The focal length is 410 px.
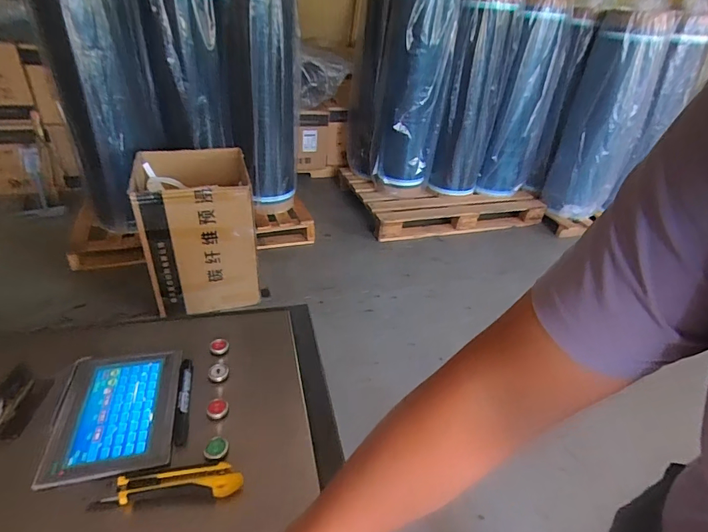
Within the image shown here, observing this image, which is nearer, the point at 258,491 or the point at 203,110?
the point at 258,491

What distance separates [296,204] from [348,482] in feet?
7.86

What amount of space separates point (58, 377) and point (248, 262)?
4.154ft

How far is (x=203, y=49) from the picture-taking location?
6.684 ft

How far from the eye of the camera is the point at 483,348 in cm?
30.3

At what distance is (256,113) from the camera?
7.811 ft

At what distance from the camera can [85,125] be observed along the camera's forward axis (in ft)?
6.50

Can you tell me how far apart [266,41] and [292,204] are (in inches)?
35.85

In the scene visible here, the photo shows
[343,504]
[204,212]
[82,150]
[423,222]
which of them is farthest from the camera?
[423,222]

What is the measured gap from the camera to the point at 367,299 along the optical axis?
6.598 ft

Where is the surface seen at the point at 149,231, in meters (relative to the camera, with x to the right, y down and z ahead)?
(-0.808, -0.136, 1.609)

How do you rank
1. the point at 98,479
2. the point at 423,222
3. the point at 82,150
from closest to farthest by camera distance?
the point at 98,479
the point at 82,150
the point at 423,222

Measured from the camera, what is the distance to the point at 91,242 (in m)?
2.09

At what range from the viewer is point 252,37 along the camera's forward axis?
6.507 feet

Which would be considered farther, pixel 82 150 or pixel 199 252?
pixel 82 150

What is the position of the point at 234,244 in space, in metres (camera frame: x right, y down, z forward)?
(-0.521, -0.094, 1.772)

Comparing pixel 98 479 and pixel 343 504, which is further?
pixel 98 479

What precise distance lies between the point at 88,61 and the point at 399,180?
185.3 cm

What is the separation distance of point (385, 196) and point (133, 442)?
2480 mm

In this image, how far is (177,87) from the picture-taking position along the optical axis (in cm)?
206.4

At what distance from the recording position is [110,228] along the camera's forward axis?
7.551ft

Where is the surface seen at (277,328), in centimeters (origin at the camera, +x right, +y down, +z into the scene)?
(-13.3, 10.9, 70.8)

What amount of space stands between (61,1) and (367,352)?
6.427 feet
